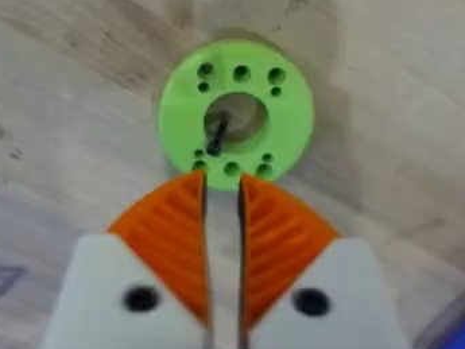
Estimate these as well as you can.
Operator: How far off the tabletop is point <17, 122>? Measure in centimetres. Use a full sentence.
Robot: Relative to the tabletop, the height of point <17, 122> is 0.0 centimetres.
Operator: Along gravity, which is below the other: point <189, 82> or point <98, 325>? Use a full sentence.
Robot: Of point <189, 82> and point <98, 325>, point <189, 82> is lower.
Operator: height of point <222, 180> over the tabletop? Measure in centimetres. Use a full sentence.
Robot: Relative to the tabletop, the height of point <222, 180> is 2.0 centimetres.
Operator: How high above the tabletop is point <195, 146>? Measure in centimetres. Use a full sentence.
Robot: Relative to the tabletop, the height of point <195, 146> is 1.8 centimetres.
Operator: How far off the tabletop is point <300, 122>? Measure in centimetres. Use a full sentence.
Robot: Measured up from the tabletop, point <300, 122> is at 1.8 centimetres.
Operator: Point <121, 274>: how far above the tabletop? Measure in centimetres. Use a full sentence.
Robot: Relative to the tabletop, the height of point <121, 274> is 18.4 centimetres.
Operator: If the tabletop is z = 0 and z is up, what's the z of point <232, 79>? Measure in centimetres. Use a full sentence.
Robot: Measured up from the tabletop, point <232, 79> is at 2.0 centimetres.
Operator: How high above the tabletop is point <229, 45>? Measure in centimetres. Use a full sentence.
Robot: Point <229, 45> is 1.6 centimetres above the tabletop.
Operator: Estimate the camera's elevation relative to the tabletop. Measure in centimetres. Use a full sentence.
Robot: The camera is 27.7 centimetres above the tabletop.
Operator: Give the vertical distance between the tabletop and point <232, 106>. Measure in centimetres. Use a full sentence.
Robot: Point <232, 106> is 0.0 centimetres above the tabletop.
